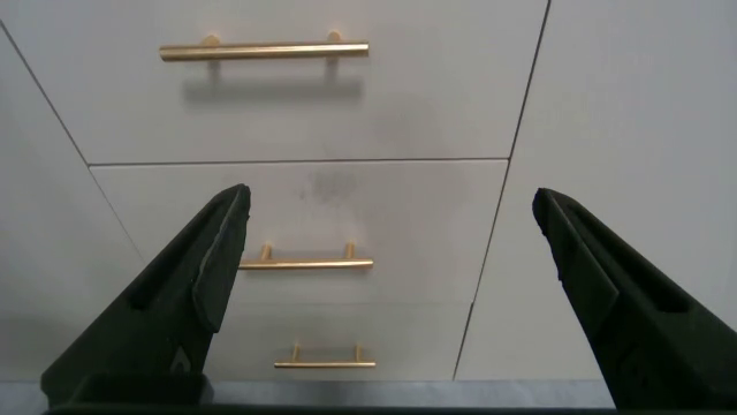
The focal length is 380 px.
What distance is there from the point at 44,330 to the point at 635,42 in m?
0.73

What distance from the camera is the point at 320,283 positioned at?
428 mm

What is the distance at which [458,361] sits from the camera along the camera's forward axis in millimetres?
554

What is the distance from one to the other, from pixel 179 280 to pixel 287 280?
0.35 m

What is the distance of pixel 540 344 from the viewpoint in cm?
52.4

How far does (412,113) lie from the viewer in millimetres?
293

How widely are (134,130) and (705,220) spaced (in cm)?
53.4

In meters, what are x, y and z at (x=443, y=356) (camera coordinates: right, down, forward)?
(0.111, 0.215, 0.539)

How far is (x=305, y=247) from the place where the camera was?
0.39 meters

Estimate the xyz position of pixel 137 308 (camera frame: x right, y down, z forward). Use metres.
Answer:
(-0.048, 0.021, 0.079)

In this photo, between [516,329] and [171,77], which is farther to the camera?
[516,329]

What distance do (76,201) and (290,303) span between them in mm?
239

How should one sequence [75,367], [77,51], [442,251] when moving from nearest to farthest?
[75,367] → [77,51] → [442,251]

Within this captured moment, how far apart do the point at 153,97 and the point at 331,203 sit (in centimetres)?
16.4

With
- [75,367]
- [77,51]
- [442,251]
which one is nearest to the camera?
[75,367]

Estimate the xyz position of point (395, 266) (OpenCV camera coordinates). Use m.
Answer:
(0.032, 0.066, 0.411)

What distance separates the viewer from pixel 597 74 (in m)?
0.27

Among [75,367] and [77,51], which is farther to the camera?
[77,51]

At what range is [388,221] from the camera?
14.45 inches

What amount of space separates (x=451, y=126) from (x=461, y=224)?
0.11 meters

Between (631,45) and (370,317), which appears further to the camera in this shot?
(370,317)

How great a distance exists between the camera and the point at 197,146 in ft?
1.01

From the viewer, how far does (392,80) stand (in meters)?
0.28
